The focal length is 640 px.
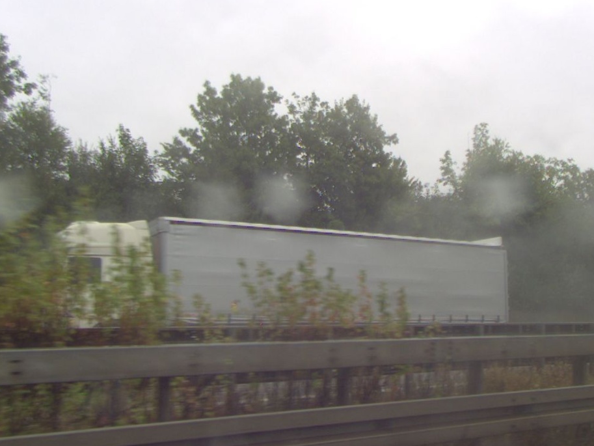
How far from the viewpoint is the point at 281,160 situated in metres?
34.4

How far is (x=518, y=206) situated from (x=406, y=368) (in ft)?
126

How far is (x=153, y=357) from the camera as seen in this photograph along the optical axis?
150 inches

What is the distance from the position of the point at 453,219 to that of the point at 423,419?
38.1 metres

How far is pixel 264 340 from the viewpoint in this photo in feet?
13.8

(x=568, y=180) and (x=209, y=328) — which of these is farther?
(x=568, y=180)

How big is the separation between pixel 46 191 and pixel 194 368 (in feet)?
83.0

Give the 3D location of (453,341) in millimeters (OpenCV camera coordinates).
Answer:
(1206, 880, 4862)

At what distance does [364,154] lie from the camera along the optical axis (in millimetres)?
35573

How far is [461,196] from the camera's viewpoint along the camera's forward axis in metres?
41.6

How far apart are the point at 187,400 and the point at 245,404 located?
1.50 feet

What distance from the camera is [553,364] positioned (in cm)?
798

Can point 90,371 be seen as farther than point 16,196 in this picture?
No

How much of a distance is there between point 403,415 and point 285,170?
31.1m

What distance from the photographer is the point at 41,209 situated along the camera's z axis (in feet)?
89.1

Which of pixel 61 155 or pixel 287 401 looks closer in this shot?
pixel 287 401

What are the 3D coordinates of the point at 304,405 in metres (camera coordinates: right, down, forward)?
(0.05, 1.21, 4.32)

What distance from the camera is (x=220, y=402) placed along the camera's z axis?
4.01m

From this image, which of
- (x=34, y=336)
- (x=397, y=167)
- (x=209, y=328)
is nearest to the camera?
(x=209, y=328)

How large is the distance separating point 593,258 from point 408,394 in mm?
44579

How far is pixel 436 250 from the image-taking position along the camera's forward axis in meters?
23.1

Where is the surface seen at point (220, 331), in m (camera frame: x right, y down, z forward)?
(-0.51, 0.70, 4.26)

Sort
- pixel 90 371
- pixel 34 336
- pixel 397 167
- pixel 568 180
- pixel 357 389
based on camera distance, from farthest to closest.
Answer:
pixel 568 180, pixel 397 167, pixel 34 336, pixel 357 389, pixel 90 371
